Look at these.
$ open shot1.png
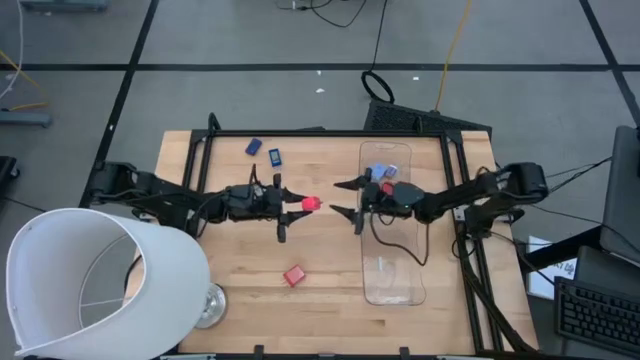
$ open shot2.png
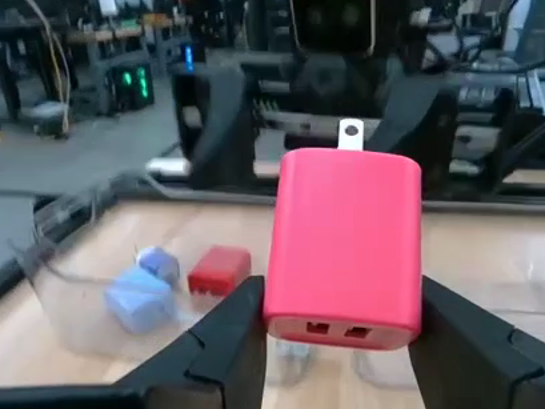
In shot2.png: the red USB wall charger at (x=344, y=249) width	3.2 centimetres
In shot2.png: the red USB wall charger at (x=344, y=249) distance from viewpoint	9.1 centimetres
